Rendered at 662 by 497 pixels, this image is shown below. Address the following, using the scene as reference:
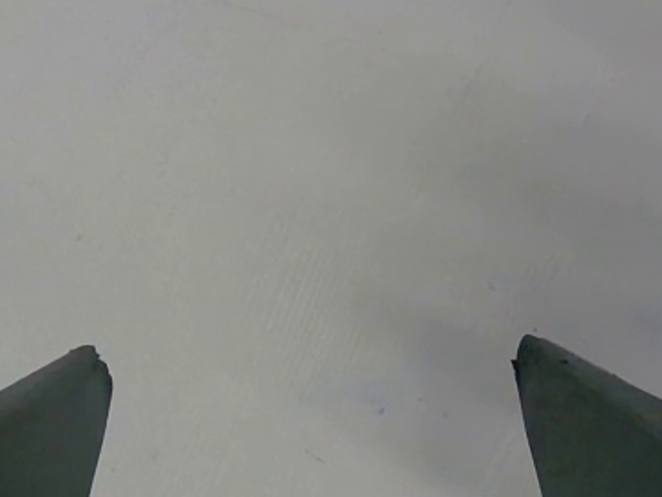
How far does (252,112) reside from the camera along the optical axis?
33.9 cm

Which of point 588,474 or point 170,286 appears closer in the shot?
point 588,474

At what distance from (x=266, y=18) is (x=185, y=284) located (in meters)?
0.13

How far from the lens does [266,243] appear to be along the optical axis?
1.070 ft

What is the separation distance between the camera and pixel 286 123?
0.33 metres

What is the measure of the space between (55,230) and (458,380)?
0.23m

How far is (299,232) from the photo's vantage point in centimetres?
32.1

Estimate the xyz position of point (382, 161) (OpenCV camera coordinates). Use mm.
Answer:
(22, -38, 310)

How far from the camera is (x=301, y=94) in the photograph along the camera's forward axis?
0.33 meters

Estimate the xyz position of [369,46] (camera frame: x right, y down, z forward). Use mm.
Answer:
(17, -91, 321)

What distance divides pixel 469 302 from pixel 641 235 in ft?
0.23

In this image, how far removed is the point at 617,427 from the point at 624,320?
0.587 ft

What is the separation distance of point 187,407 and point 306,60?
0.565 ft

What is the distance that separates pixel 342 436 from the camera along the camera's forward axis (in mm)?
300

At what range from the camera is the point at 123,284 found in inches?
13.93

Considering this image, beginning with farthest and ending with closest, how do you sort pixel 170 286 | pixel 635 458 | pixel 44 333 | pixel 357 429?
pixel 44 333 → pixel 170 286 → pixel 357 429 → pixel 635 458

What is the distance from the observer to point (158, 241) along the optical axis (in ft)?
1.15

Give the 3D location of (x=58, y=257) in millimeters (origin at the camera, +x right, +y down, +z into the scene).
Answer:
(-145, 5, 372)

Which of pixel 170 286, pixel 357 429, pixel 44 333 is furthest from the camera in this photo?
pixel 44 333

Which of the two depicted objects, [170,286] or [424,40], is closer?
[424,40]

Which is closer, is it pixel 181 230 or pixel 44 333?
pixel 181 230

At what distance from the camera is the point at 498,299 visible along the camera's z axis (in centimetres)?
28.4

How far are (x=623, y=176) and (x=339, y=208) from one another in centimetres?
11.7
